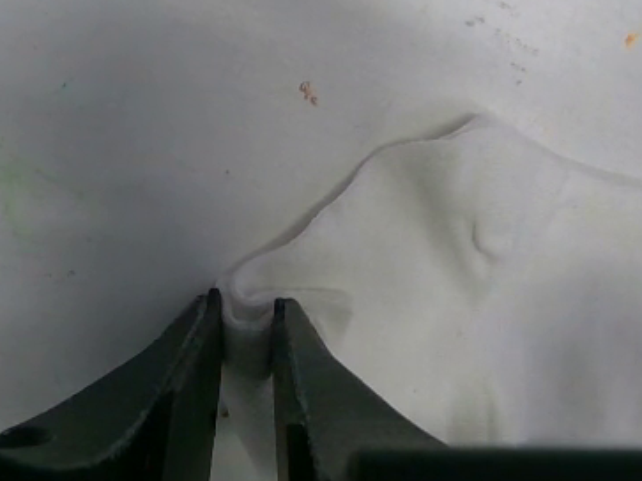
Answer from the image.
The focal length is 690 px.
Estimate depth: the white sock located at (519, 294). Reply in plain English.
Roughly 19.1 centimetres.

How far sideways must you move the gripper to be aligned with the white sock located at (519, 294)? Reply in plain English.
Maybe 7.4 centimetres to the right.

